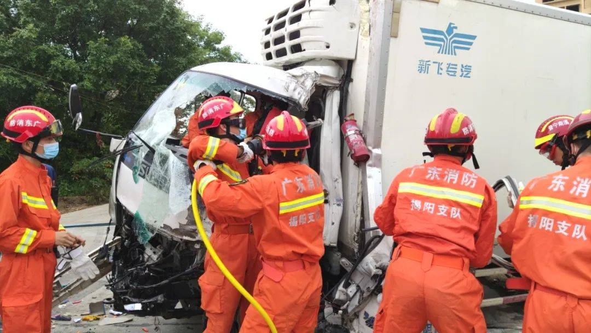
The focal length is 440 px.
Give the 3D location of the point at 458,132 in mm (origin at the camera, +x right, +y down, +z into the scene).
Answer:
(976, -204, 2641)

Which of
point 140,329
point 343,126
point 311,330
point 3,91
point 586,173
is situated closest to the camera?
point 586,173

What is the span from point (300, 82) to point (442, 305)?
1.93m

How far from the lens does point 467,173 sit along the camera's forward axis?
2604 millimetres

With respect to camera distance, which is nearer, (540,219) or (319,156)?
(540,219)

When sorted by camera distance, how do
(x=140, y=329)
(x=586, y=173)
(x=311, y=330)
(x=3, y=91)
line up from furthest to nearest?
(x=3, y=91)
(x=140, y=329)
(x=311, y=330)
(x=586, y=173)

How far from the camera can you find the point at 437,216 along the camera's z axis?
8.30 feet

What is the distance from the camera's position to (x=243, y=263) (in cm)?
306

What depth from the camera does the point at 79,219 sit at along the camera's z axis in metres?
10.4

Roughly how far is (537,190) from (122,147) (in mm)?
3153

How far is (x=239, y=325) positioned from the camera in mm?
3297

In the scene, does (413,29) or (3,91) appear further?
(3,91)

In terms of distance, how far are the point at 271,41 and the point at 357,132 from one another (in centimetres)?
140

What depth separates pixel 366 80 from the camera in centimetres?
339

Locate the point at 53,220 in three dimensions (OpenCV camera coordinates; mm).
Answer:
(-1738, 392, 3180)

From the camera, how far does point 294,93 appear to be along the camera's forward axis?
3.39 meters

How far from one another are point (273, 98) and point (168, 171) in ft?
3.70

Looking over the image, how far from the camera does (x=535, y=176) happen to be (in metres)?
3.88

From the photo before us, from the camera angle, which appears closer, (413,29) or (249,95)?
(413,29)

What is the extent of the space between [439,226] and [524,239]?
1.42 feet

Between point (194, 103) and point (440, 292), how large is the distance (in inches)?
96.5

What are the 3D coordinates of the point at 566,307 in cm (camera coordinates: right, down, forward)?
(128, 67, 209)

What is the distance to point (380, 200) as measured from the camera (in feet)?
10.6
